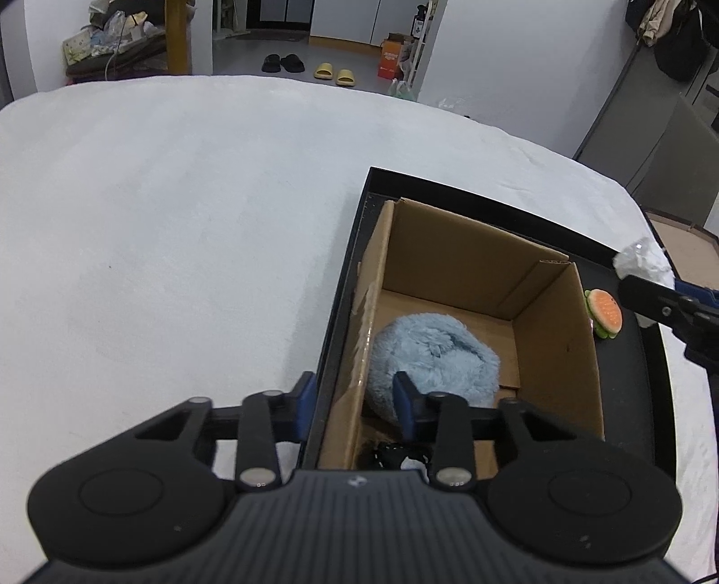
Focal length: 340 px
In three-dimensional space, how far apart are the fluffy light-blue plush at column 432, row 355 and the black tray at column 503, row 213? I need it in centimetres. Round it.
Around 26 centimetres
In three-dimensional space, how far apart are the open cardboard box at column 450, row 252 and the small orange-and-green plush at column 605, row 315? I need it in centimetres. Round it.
Around 22 centimetres
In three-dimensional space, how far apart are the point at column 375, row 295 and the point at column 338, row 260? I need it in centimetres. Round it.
Around 16 centimetres
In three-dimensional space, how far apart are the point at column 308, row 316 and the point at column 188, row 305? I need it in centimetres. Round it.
Around 11 centimetres
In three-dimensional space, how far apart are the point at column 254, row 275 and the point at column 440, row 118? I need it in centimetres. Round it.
Around 50 centimetres
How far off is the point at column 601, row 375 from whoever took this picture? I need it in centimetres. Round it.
Around 29 centimetres
